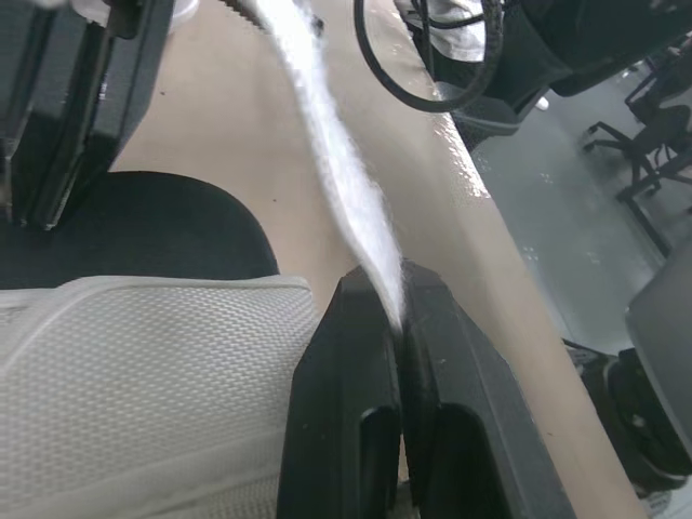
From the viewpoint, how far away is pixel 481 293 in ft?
0.78

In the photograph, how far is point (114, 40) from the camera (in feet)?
0.32

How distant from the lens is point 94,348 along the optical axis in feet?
0.26

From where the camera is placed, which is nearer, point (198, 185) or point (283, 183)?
point (198, 185)

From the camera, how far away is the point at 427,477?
62 millimetres

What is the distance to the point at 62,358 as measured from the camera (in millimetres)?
75

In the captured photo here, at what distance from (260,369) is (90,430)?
0.104 ft

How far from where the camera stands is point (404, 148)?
0.28 meters

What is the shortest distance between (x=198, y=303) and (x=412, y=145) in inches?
8.83

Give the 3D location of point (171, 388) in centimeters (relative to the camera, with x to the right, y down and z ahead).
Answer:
(-3.4, 2.5, 7.9)

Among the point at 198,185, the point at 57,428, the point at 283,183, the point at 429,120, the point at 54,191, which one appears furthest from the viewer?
the point at 429,120

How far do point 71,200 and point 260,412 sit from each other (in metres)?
0.07

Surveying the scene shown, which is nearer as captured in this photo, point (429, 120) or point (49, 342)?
point (49, 342)

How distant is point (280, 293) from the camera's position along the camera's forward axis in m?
0.12

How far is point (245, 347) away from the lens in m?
0.09

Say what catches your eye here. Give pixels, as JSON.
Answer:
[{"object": "white strap", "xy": [330, 162]}]

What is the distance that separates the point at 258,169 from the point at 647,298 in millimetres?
244

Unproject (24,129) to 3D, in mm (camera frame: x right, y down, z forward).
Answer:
(-72, -28, 92)
